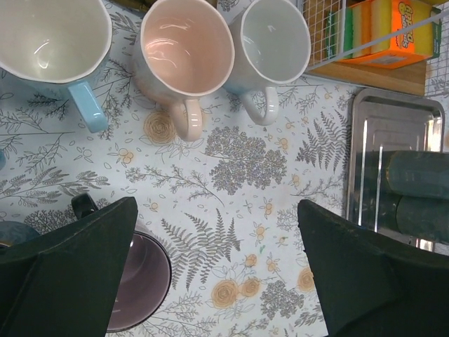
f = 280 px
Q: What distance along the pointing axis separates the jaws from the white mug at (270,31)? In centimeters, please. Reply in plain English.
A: Counting only the direction the gripper points, the white mug at (270,31) is ahead of the jaw tips by 24.5 cm.
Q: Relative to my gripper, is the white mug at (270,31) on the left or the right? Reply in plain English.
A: To grasp the white mug at (270,31), the jaws have to slide right.
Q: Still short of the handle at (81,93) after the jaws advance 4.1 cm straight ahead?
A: yes
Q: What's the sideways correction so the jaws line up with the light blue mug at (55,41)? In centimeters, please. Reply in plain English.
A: Seen from the wrist camera, the light blue mug at (55,41) is offset from the fingertips by 16.4 cm to the left.
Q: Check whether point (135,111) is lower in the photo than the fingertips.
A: No.
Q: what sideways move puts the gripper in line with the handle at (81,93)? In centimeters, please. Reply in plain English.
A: The TCP must translate sideways to align with the handle at (81,93), by 9.8 cm to the left.
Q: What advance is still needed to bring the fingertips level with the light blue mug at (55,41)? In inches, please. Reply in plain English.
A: Ignoring sideways offset, the light blue mug at (55,41) is ahead of the fingertips along the approach axis by 7.5 in.
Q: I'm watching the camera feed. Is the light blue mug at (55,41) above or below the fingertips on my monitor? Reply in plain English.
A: In the picture, the light blue mug at (55,41) is above the fingertips.
